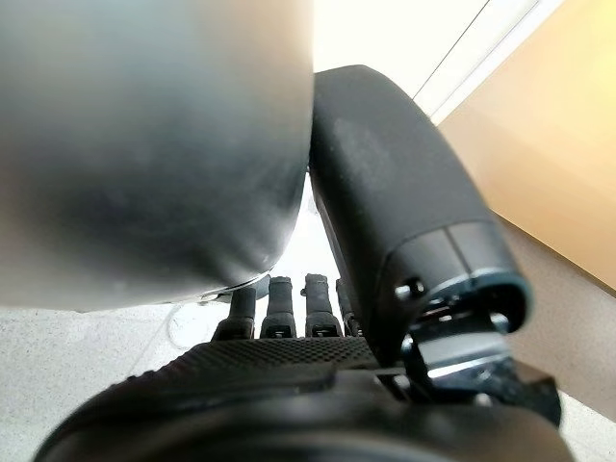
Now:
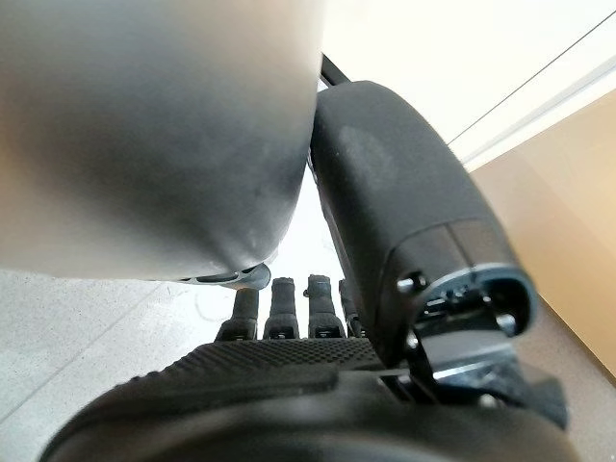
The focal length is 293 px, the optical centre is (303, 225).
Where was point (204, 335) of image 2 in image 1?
hidden
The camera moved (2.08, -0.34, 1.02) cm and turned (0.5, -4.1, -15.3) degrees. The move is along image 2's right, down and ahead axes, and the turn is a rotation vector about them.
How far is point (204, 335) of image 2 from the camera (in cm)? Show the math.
Same point in image 1: hidden, so can't triangulate
Depth by eye ≈ 64.7 cm
